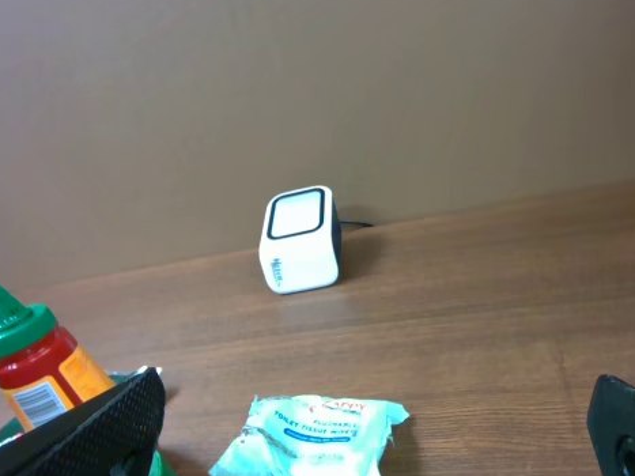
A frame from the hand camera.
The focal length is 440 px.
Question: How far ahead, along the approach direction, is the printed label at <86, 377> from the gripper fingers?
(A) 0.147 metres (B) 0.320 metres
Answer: A

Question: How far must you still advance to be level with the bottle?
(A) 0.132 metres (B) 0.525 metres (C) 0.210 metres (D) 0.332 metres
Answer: A

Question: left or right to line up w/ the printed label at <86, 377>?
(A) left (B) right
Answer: A

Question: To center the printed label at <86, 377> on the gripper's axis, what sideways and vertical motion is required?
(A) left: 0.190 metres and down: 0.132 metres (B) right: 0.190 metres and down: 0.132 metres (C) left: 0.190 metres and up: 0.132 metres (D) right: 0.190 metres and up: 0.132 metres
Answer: A

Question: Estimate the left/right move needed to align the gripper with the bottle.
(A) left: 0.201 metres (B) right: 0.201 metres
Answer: A

